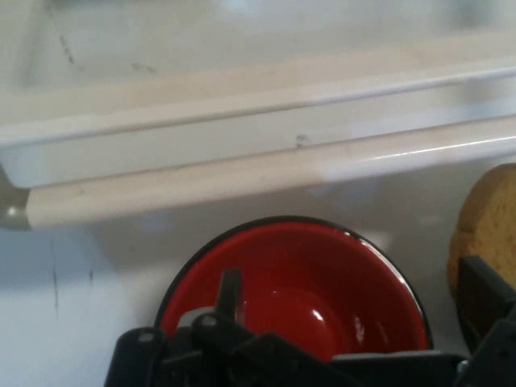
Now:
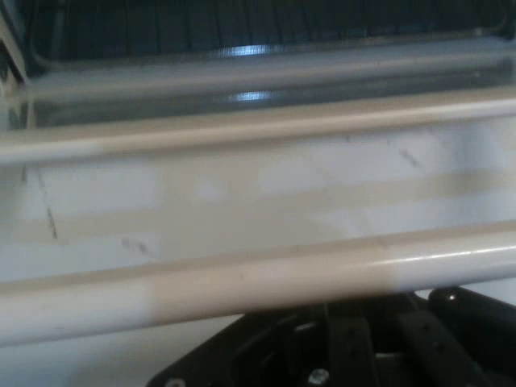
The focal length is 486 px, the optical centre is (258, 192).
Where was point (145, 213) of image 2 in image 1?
[151, 37]
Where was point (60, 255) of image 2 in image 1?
[79, 76]
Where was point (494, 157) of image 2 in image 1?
out of view
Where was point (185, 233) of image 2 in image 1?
[190, 56]
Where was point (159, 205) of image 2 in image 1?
[163, 29]
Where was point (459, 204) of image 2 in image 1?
[440, 25]
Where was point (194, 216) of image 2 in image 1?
[197, 40]
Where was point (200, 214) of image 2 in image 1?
[202, 37]
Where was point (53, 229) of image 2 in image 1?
[69, 52]
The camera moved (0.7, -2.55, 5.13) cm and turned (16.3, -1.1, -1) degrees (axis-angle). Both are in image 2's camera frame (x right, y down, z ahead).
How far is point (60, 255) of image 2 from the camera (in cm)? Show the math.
In image 1: (79, 76)
Lens distortion: small
With the camera's turn undone = (79, 76) rotated by (-16.3, 1.1, 1) degrees = (95, 214)
Parallax in y = 214 - 255 = -41 px
Pixels from centre = 214 - 192 = 22 px
Depth = (focal length * move down - pixels from centre * move ahead) / parallax = (486 * (-2.55) - 22 * 5.13) / (-41) = (-1239.3 - 112.86) / (-41) = -1352.16 / (-41) = 33.0 cm
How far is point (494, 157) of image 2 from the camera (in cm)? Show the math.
In image 1: out of view, so can't triangulate
Estimated depth ≈ 39.0 cm
